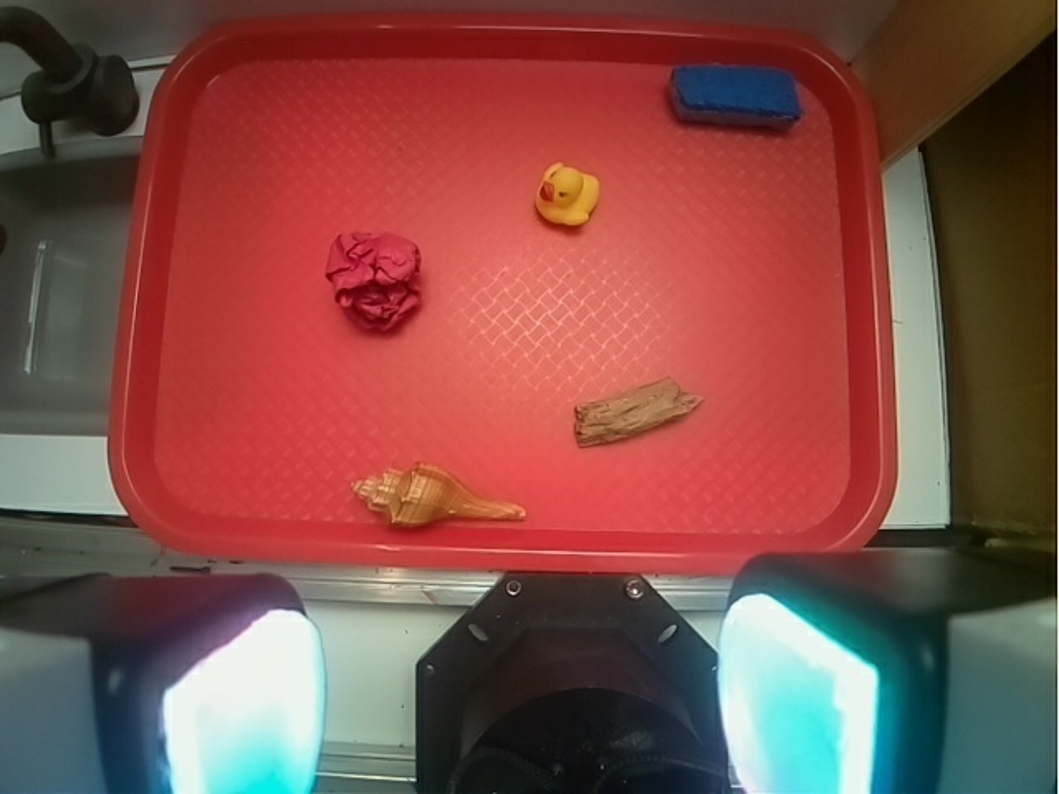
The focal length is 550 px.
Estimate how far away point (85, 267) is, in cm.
32.1
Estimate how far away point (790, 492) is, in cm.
29.5
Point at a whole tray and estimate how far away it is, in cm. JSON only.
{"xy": [166, 497], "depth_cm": 29.5}
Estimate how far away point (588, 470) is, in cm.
29.7
